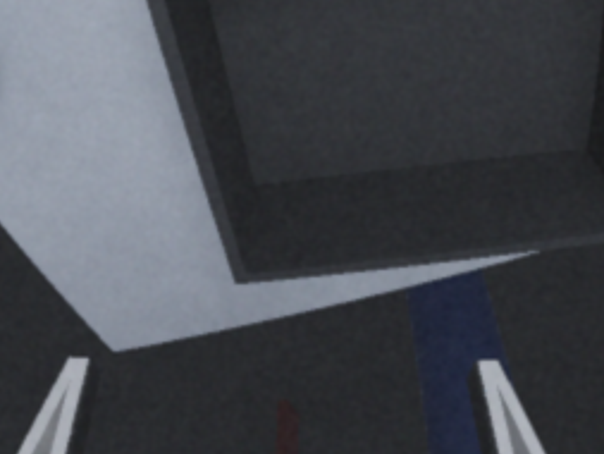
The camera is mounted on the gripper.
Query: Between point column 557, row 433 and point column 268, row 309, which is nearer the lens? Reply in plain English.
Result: Point column 268, row 309 is closest.
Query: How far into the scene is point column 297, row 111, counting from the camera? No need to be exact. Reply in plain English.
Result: It's roughly 0.22 m from the lens.
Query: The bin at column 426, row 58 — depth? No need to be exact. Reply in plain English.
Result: The bin at column 426, row 58 sits about 0.21 m away.
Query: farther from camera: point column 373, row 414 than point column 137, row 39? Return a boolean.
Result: True
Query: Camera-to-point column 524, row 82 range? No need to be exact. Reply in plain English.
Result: About 0.21 m.
